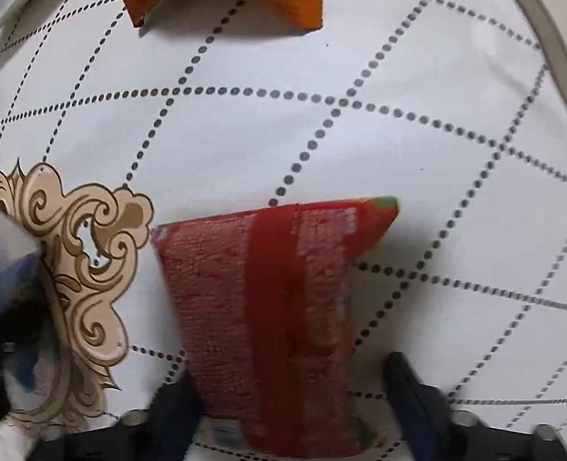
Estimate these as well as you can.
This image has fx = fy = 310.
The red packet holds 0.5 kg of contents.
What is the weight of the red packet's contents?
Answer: 0.5 kg
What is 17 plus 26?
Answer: 43
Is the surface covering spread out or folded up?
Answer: It is spread out flat.
Estimate the distance that separates the table near (x=399, y=88) and the spot at pixel (x=251, y=342). Use m.
Answer: 0.09 m
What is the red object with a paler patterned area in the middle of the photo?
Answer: It looks like a packet, perhaps of food.
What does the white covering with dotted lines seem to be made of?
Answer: It seems to be made of smooth plastic or vinyl.
